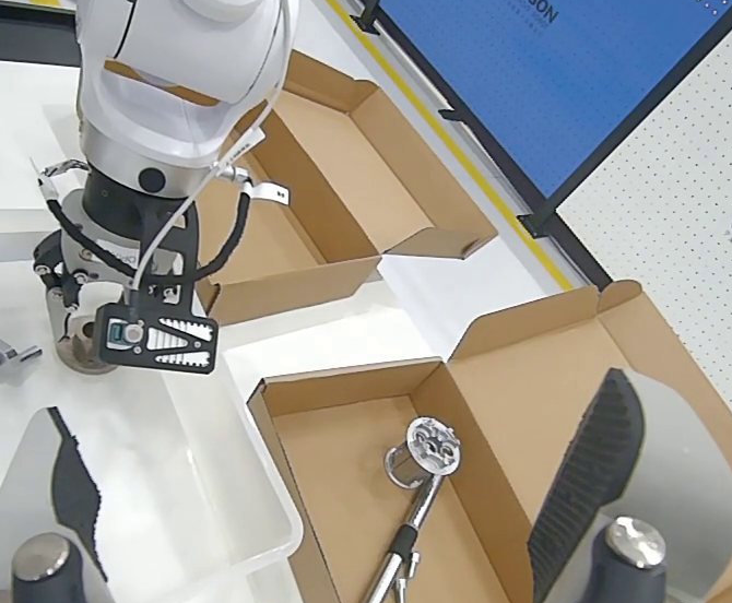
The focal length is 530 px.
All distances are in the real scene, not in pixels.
> What's the spatial distance between point 632,494 and point 399,23?
Approx. 292 centimeters.
> Which is further off, point 399,23 or point 274,578?
Point 399,23.
> Depth order question: does point 380,581 come after point 692,302 going away from the camera? Write 1 for yes and 0 for no.
0
> How far does the camera sit from point 632,494?
Approx. 8 centimeters.
